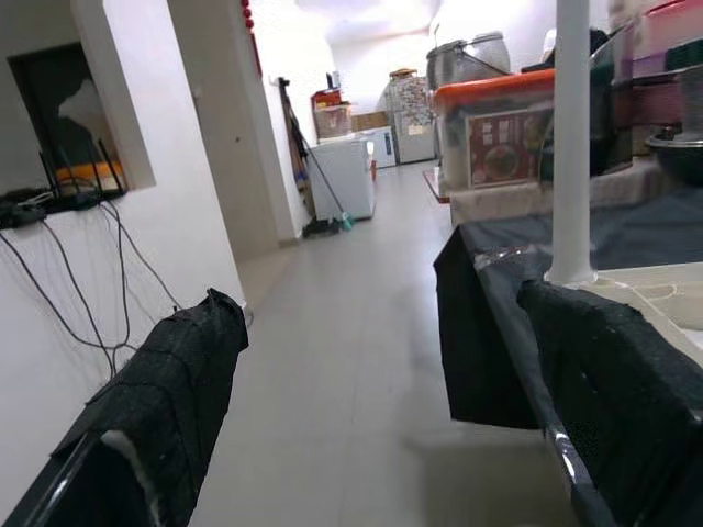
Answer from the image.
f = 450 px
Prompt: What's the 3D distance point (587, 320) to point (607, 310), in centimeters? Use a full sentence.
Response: A straight line from point (587, 320) to point (607, 310) would be 0.4 centimeters long.

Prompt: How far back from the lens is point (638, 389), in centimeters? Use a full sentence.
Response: The depth of point (638, 389) is 6.6 centimeters.

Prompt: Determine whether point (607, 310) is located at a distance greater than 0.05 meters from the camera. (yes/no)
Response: Yes.

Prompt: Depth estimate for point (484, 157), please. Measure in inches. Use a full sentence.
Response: In this image, the depth of point (484, 157) is roughly 48.0 inches.

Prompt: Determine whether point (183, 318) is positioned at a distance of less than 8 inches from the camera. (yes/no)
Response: Yes.

